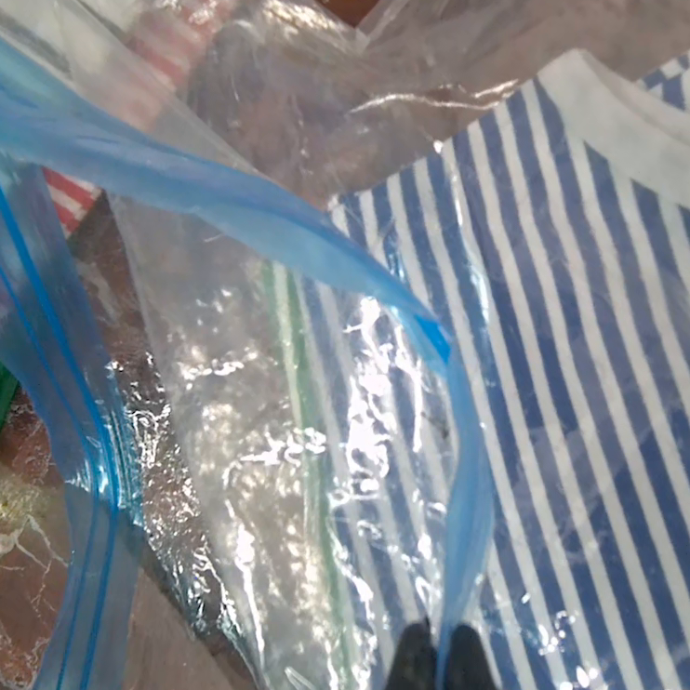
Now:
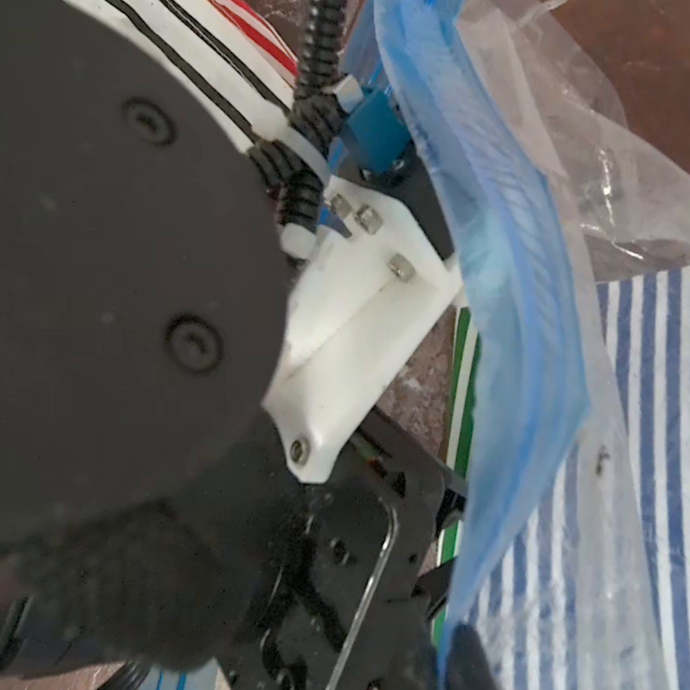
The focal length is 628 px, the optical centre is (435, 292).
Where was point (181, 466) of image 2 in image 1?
moved
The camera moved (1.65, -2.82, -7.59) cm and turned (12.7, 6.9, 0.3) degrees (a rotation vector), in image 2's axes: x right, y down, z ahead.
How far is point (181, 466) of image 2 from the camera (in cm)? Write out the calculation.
In image 1: it moved, so can't triangulate
Depth ≈ 6.2 cm
